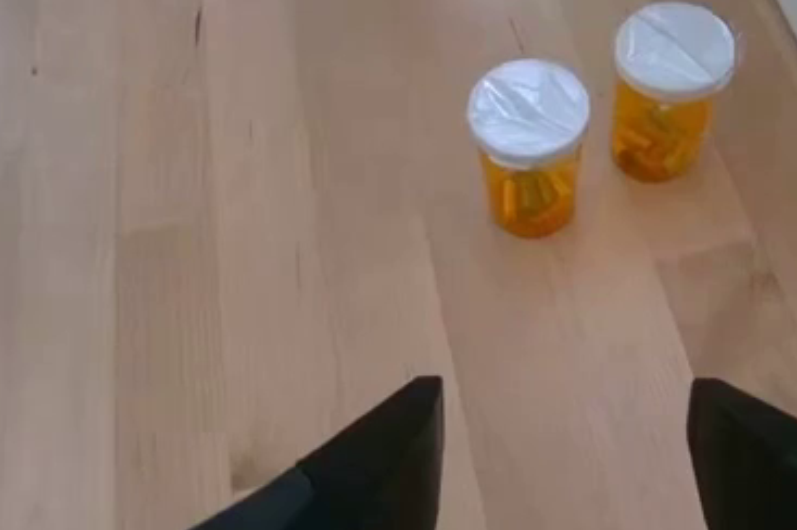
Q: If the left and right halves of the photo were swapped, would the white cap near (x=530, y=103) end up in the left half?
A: yes
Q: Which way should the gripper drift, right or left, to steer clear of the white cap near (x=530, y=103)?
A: left
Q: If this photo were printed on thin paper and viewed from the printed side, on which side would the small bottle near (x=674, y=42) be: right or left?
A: right
